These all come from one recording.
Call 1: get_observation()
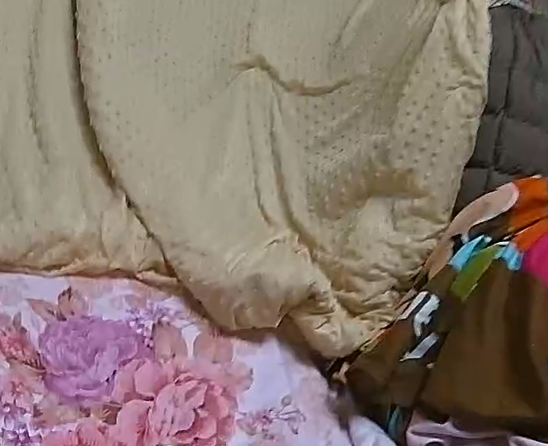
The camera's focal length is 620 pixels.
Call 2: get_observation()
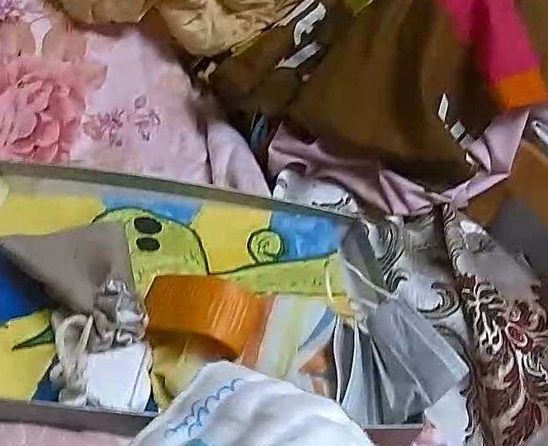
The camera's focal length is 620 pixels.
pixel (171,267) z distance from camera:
0.513m
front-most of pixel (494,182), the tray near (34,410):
The tray near (34,410)
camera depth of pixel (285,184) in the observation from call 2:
0.651m
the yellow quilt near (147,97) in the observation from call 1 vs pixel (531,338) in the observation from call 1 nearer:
Pixel (531,338) in the observation from call 1
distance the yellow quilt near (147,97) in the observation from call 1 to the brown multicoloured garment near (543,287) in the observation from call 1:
0.644m
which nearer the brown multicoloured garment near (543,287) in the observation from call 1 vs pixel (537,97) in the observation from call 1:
The brown multicoloured garment near (543,287) in the observation from call 1
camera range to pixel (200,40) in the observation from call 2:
0.694m
